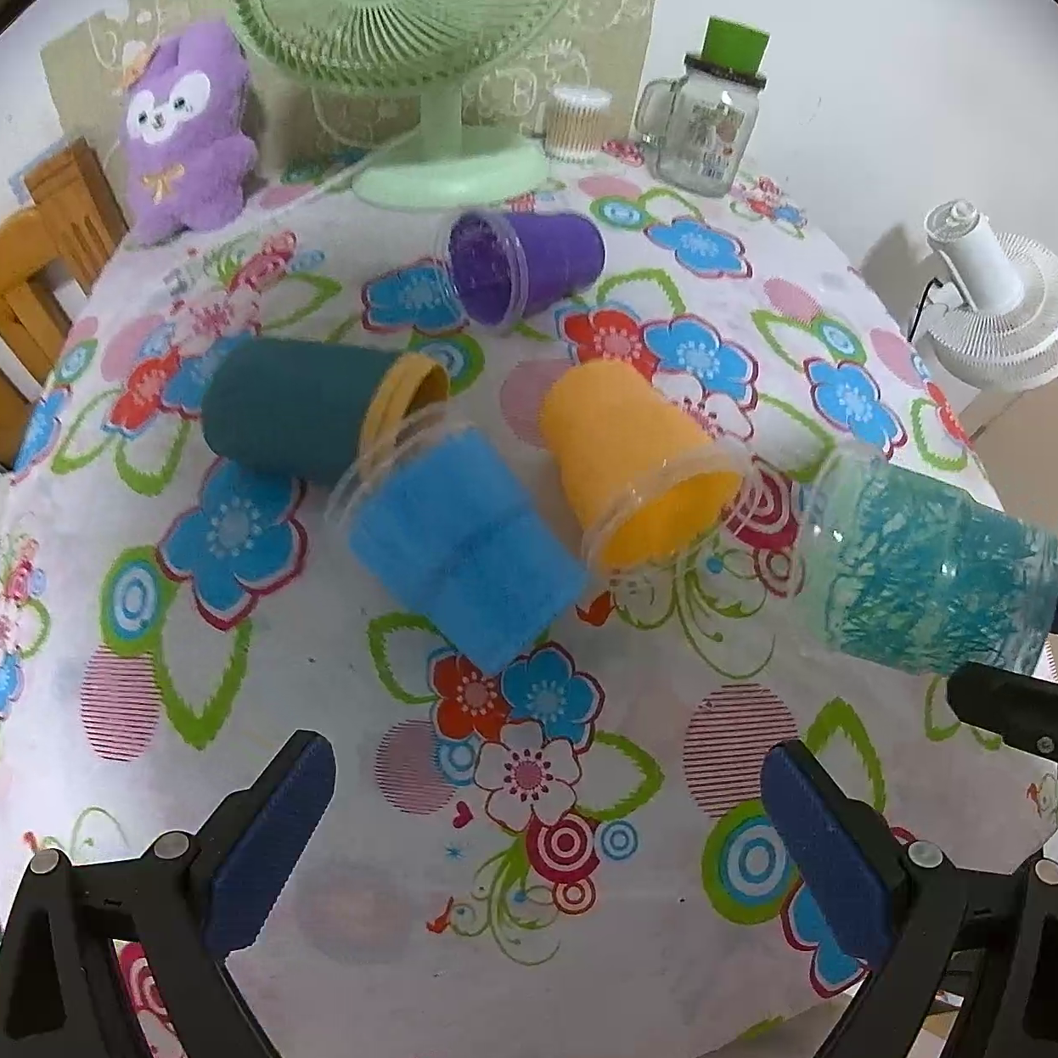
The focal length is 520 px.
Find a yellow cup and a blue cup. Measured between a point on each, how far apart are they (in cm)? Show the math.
Yellow cup: pixel (649, 480), depth ≈ 16.4 cm
Blue cup: pixel (433, 510), depth ≈ 16.1 cm
Offset across the image ≈ 7.0 cm
Depth offset = 16.4 - 16.1 = 0.3 cm
Distance = √(offset across the image² + depth offset²) = √(7.0² + 0.3²) = 7.0 cm
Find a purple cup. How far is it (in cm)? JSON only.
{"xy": [513, 265], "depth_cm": 22.1}
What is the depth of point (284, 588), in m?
0.21
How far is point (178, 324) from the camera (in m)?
0.27
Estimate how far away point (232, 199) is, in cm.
30.4
